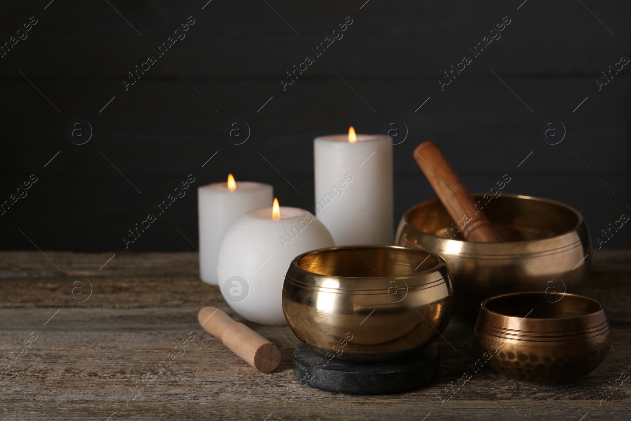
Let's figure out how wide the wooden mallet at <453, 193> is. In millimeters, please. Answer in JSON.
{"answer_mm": 24}
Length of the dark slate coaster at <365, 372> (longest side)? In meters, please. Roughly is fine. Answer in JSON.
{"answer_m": 0.10}
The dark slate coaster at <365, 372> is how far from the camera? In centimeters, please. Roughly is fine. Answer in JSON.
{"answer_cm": 67}
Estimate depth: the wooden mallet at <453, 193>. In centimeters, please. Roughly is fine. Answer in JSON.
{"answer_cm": 83}
